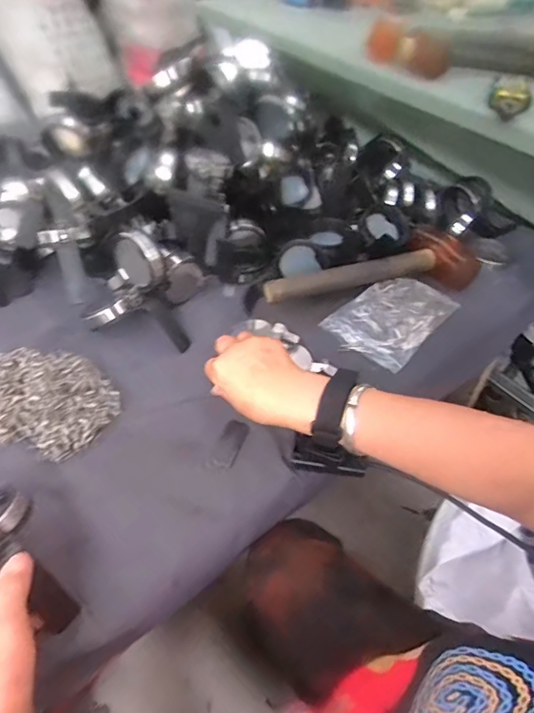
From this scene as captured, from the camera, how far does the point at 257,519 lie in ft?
1.417

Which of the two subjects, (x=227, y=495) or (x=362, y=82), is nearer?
(x=227, y=495)

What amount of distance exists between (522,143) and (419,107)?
0.571 ft

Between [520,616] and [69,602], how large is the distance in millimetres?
548

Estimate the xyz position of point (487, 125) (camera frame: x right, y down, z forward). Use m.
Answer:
(0.292, -0.306, 0.611)

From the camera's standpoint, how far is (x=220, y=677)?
75.4 centimetres

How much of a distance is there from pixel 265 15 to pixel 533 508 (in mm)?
1325

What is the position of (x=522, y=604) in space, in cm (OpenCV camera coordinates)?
(32.9, 31.9, 60.8)

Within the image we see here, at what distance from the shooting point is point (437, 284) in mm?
648

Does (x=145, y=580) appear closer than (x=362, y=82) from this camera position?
Yes

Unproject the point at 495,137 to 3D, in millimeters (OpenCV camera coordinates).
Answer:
(301, -288, 608)

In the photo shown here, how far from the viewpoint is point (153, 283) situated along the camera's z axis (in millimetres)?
548

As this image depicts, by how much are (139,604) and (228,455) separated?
0.143 meters

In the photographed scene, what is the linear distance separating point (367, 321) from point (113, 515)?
353 mm

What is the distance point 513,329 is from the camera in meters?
0.686

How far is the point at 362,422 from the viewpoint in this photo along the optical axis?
1.282ft

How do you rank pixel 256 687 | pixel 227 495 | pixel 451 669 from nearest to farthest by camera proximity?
pixel 451 669, pixel 227 495, pixel 256 687

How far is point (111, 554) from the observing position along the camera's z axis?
390 millimetres

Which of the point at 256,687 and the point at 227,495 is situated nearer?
the point at 227,495

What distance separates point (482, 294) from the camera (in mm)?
645

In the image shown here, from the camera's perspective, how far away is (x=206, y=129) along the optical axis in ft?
1.880

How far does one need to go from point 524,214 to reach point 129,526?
75.2 centimetres

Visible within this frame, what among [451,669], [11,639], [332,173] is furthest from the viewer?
[332,173]
